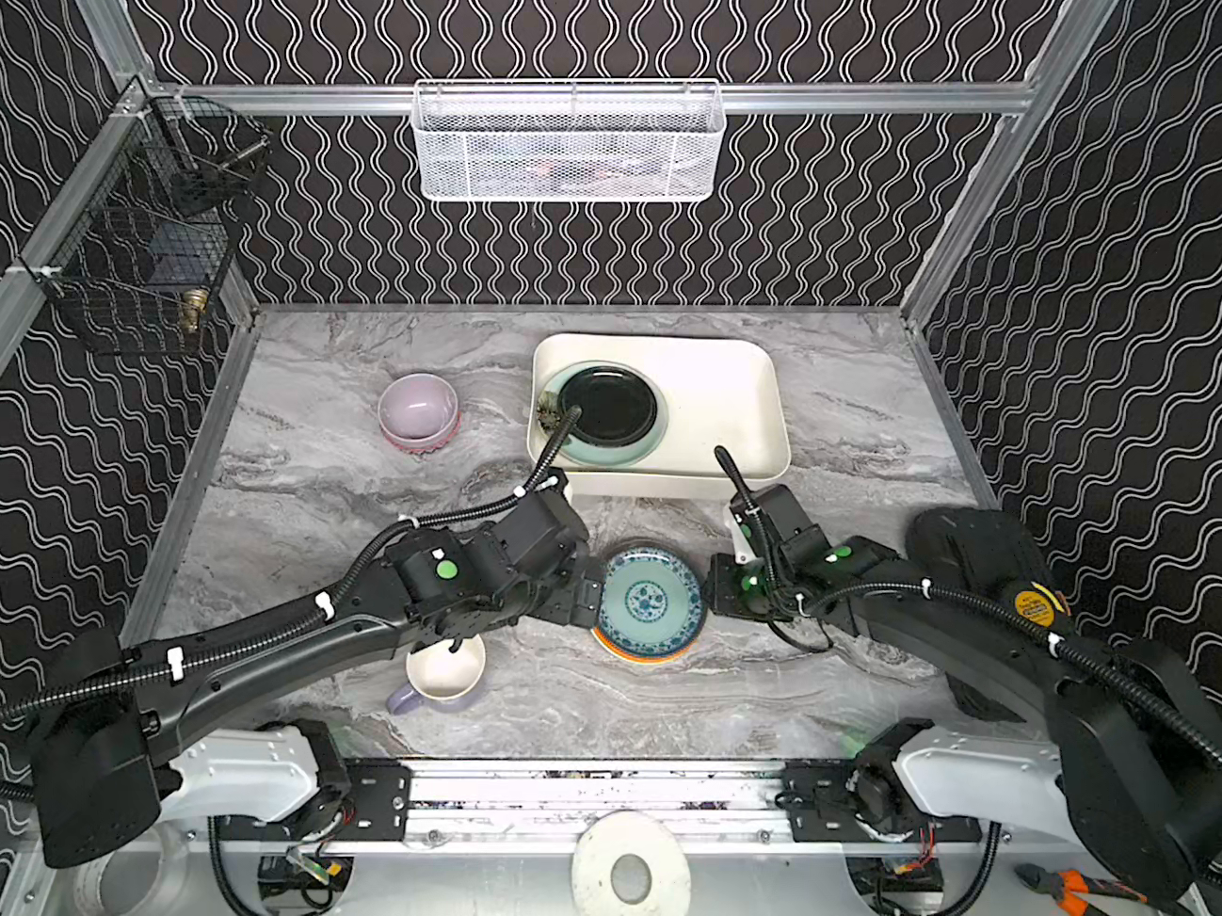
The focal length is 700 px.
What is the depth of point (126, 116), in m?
0.900
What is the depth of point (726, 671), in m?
0.853
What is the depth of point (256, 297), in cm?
125.4
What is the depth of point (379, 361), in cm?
115.4
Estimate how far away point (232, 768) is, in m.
0.541
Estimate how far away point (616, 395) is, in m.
1.054
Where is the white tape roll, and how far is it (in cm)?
(645, 836), 73.6 cm
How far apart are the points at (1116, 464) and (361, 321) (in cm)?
106.8
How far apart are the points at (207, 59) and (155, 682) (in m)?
0.814
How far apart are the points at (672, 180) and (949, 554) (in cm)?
58.7
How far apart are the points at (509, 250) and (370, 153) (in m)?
0.267
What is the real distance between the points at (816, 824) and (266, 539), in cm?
74.3
